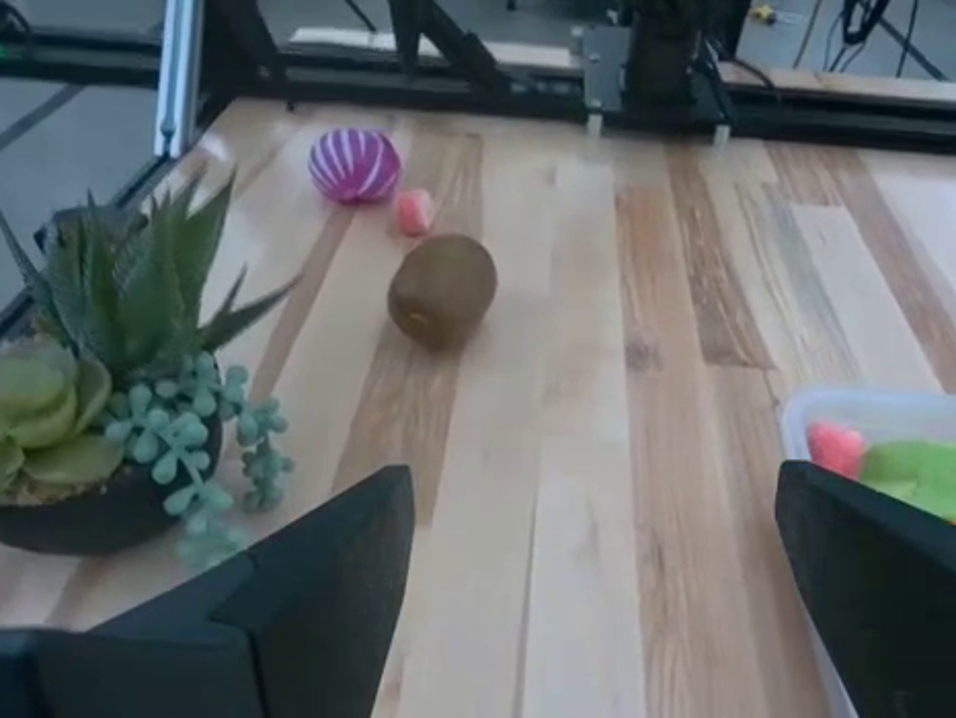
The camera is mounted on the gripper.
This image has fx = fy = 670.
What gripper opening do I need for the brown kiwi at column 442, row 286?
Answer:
1.9 in
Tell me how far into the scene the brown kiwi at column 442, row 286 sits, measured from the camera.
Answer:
13.2 in
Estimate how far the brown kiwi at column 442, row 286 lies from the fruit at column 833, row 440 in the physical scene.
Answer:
7.6 in
